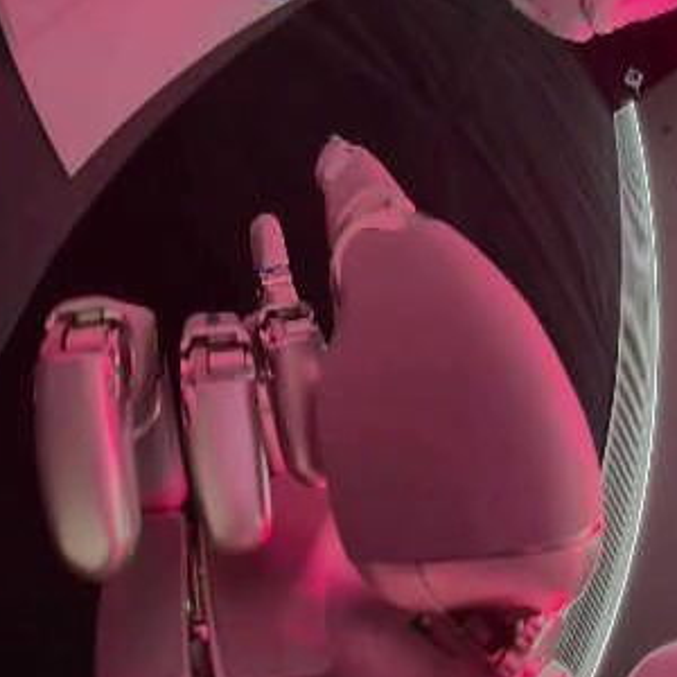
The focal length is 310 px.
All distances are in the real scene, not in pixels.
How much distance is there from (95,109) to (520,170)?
1.196m

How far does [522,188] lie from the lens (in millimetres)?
913

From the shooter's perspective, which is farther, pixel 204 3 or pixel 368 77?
pixel 368 77

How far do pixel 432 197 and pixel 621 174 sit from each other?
2.280 metres

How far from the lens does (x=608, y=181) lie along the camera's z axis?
1404mm

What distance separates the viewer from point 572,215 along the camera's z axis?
1.075m

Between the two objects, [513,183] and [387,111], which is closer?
[387,111]

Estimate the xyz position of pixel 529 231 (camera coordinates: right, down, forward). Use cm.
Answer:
(66.8, -28.3, 90.8)

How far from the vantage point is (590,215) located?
3.848ft

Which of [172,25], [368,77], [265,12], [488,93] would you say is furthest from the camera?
[488,93]

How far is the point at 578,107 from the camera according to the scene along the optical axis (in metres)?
1.329

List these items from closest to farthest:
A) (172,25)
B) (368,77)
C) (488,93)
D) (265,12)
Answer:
(172,25), (265,12), (368,77), (488,93)

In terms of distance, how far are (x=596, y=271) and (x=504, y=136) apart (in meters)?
0.786

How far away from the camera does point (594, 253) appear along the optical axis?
3.778 ft

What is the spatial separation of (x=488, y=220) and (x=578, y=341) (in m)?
0.649

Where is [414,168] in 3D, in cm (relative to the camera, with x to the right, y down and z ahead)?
(19.1, -34.1, 69.9)

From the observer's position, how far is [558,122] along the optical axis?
3.731 feet

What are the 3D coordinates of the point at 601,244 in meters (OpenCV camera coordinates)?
(1.387, -0.346, 1.207)

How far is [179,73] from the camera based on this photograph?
0.211 metres

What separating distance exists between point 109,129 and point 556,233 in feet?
4.404

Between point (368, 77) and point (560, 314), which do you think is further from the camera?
point (560, 314)

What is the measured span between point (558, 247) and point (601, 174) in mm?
987

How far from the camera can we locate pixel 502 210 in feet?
2.786
